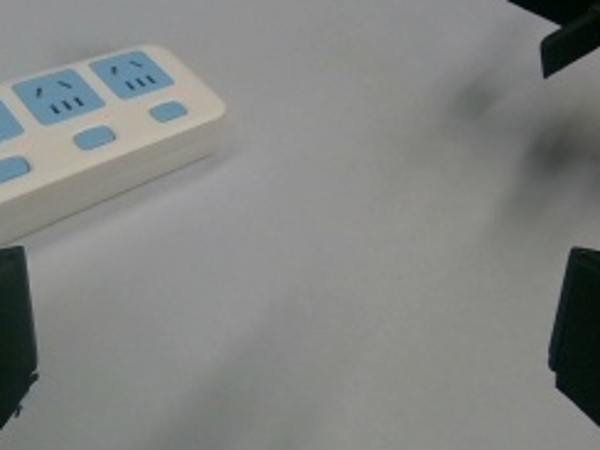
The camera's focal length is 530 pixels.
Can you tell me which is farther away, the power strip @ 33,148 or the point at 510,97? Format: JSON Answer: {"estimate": "point at 510,97"}
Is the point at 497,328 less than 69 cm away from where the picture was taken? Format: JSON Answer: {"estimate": true}
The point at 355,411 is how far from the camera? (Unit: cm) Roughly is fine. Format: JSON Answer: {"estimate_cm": 22}
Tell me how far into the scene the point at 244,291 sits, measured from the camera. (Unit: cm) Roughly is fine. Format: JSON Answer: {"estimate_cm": 24}
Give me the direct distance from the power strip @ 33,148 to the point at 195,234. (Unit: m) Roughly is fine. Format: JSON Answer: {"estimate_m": 0.08}
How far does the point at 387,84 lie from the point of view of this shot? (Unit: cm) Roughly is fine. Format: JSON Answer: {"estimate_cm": 39}
